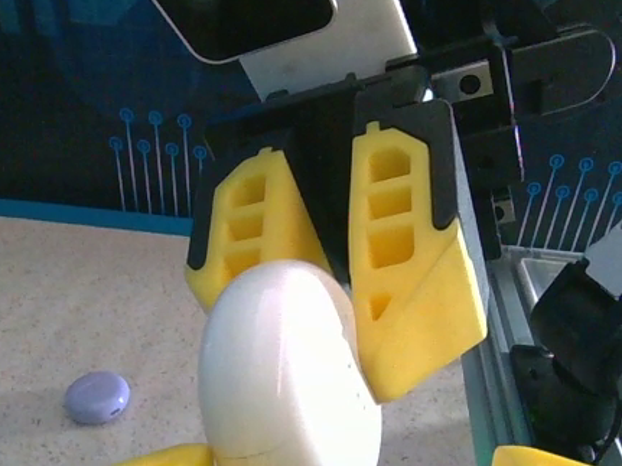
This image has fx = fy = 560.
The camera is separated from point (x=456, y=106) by 17 centimetres.
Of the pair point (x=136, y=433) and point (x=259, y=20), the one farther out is point (x=136, y=433).
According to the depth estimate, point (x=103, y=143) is 75 centimetres from the camera.
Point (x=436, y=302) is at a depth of 11 centimetres.
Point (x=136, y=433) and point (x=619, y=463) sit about 39 centimetres from each other.
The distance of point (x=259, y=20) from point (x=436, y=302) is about 9 centimetres.
